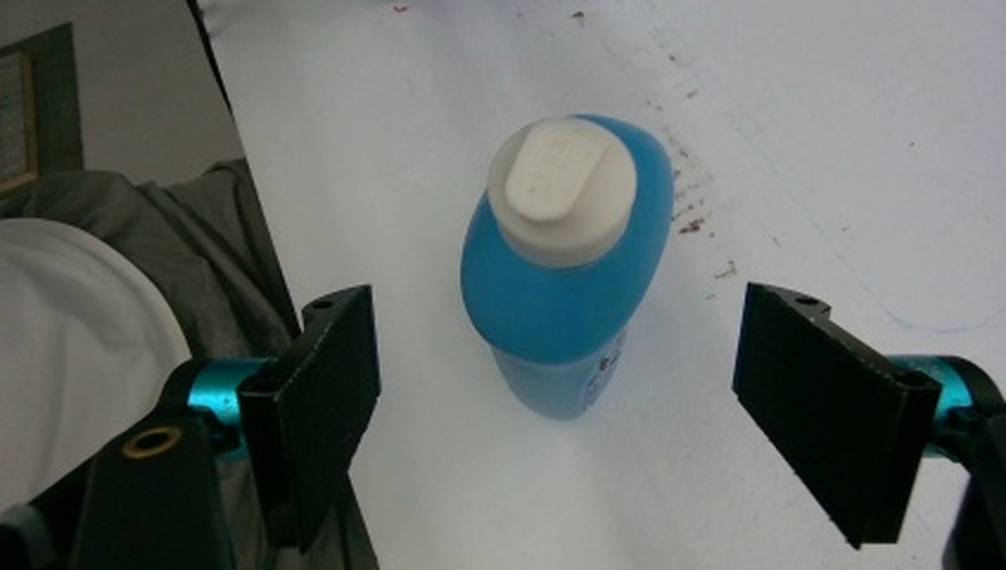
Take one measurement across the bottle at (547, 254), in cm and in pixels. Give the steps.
Actual size ≈ 4.6 cm
Edge pixels: (471, 227), (643, 289)
Apparent size = √((643 - 471)² + (289 - 227)²) = 183 px
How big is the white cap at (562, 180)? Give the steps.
Actual size ≈ 3.1 cm
Edge pixels: (562, 119), (562, 267)
Apparent size = 267 - 119 = 148 px
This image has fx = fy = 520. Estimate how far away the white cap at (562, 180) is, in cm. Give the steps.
Depth = focal length × actual size / apparent size = 520 × 3.1 / 148 = 10.9 cm
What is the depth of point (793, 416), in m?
0.086
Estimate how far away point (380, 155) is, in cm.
35.2
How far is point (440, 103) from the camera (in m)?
0.360
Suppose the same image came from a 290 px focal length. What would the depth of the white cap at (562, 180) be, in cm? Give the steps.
Depth = focal length × actual size / apparent size = 290 × 3.1 / 148 = 6.1 cm
